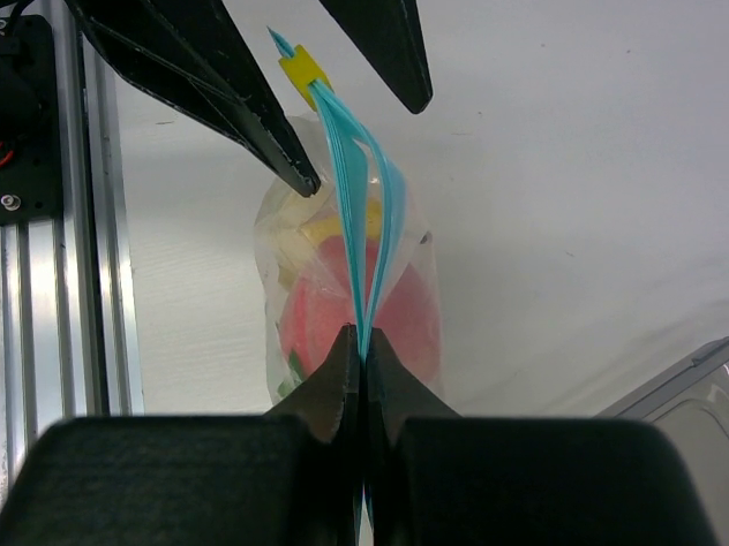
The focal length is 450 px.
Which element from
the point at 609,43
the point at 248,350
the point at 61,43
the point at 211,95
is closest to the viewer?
the point at 211,95

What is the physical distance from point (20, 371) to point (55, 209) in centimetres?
14.0

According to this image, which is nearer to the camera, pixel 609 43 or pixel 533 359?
pixel 533 359

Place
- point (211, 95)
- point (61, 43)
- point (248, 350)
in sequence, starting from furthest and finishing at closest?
point (61, 43), point (248, 350), point (211, 95)

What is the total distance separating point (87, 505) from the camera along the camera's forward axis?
0.098 feet

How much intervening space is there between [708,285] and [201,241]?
0.47 m

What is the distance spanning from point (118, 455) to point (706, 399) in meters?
0.50

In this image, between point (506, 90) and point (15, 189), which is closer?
point (15, 189)

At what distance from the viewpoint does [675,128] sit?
45.2 cm

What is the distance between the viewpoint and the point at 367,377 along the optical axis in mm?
102

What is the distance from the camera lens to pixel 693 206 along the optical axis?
43.6 cm

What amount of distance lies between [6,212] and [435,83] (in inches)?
15.94

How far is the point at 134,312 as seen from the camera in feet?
1.26

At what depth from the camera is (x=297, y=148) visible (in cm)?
14.5

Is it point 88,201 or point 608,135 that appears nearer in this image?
point 88,201

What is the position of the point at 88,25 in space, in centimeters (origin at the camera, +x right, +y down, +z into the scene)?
(-8.2, -7.4, 13.5)

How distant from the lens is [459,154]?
0.43 m

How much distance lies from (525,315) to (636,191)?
171 millimetres

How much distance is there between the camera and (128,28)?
134 mm

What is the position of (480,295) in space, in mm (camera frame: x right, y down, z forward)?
(104, 20, 406)

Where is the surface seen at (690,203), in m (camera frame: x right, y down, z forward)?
(0.320, -0.068, 0.437)

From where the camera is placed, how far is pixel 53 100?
41.1 centimetres

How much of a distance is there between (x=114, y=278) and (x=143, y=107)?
0.16 meters
